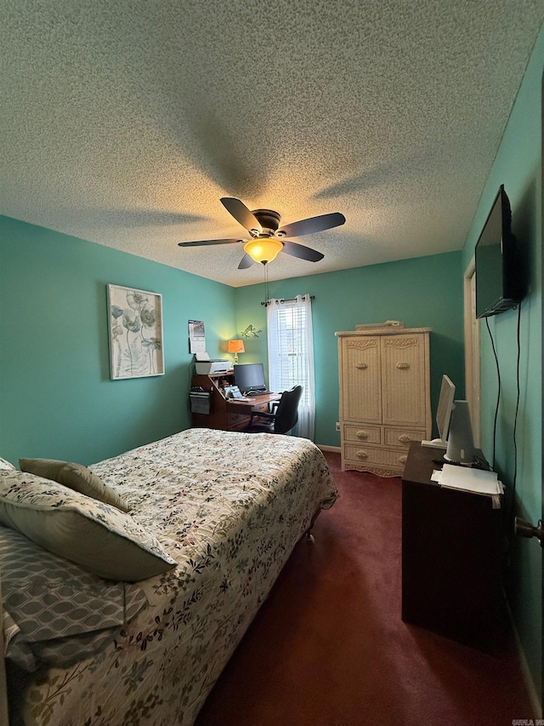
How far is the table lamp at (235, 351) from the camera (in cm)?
430.5
